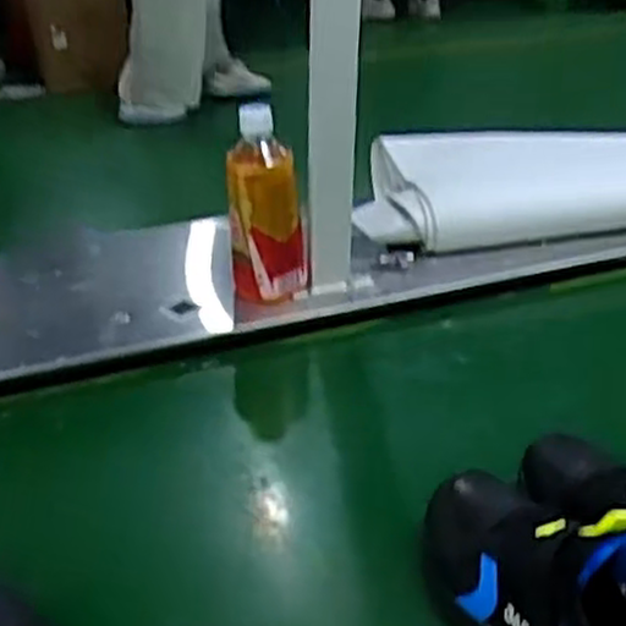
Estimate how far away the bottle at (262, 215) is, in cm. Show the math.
Edges: (256, 101), (273, 303)
True span ≈ 20.3 cm
Span in pixels = √((273 − 256)² + (303 − 101)²) = 203 px
Focal length ≈ 930 px
Distance = focal length × true span / span in pixels = 930 × 20.3 / 203 = 93.0 cm
